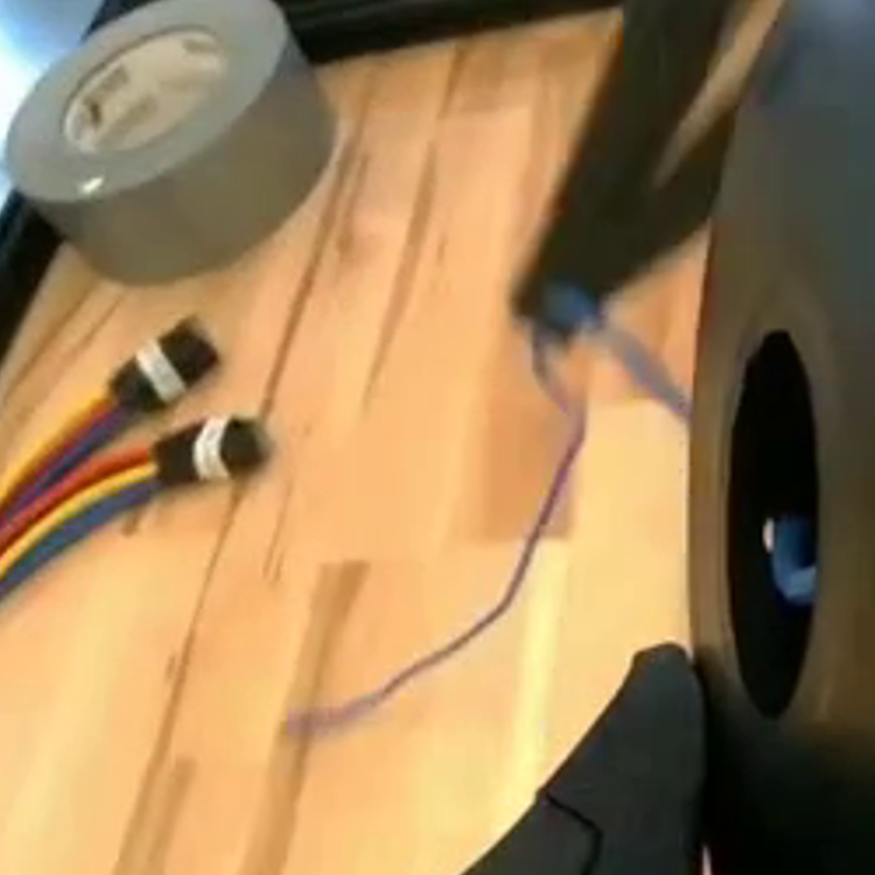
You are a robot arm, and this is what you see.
Operator: Turning the image 90 degrees clockwise, in which half would the tape roll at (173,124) land, bottom or top?
A) top
B) bottom
Robot: A
Operator: If the image were rotated 180 degrees, which side would the tape roll be on, right or left?
A) right
B) left
Robot: A
